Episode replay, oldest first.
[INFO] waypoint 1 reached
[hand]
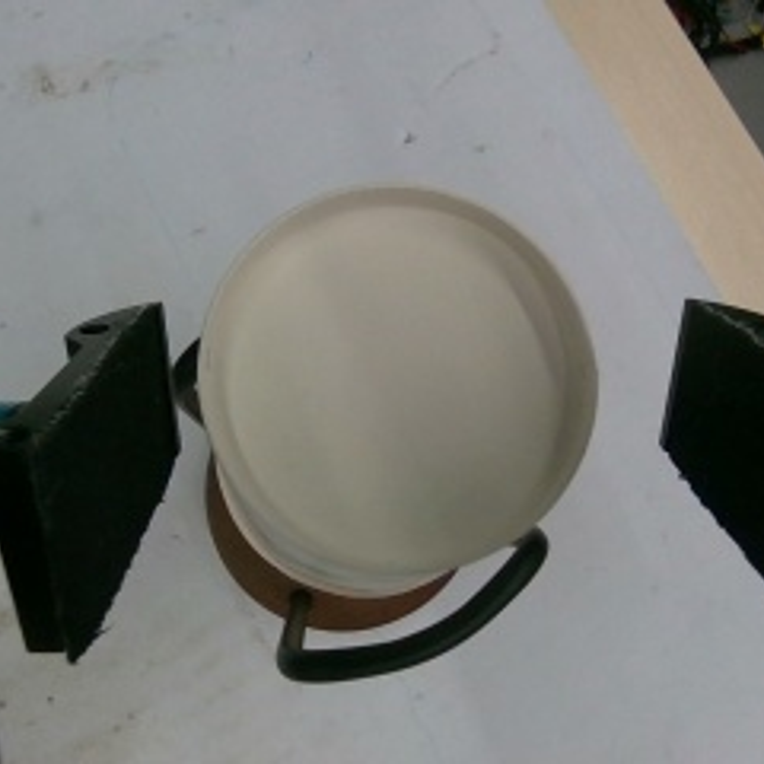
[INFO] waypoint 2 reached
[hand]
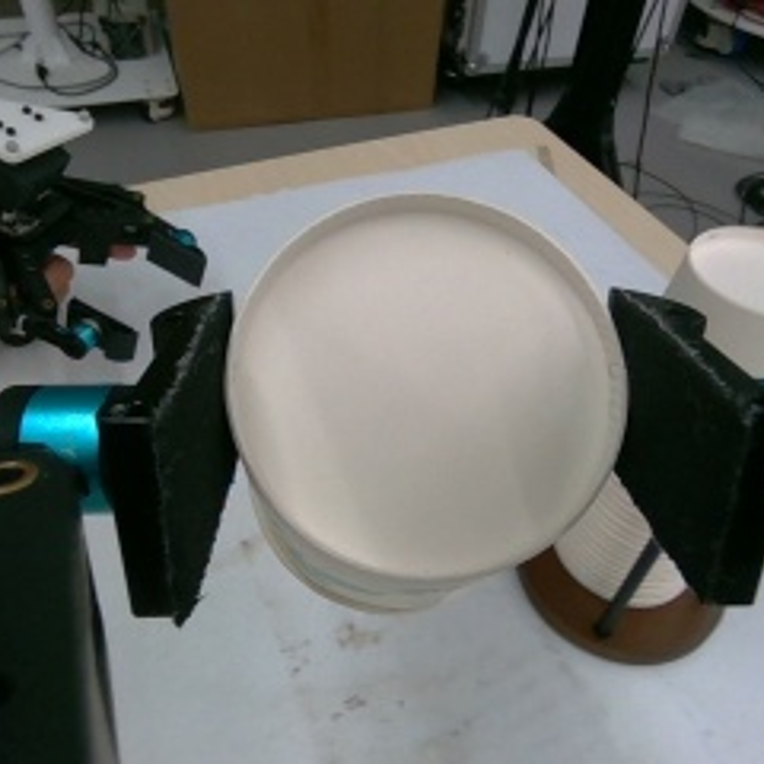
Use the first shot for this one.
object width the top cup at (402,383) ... 5.7 cm.
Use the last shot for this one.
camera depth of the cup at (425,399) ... 9.9 cm.
